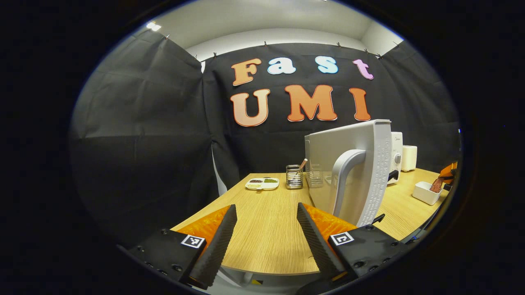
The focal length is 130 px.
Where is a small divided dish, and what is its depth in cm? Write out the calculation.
Location: (268, 185)
Endpoints: (245, 183), (279, 183)
Size in the image = 279 - 245 = 34 px
Real size: about 16.2 cm
Distance = focal length * real size / size in the image = 130 * 16.2 / 34 = 61.9 cm
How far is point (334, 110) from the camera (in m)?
0.809
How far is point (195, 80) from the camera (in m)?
0.887
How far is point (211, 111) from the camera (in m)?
1.000
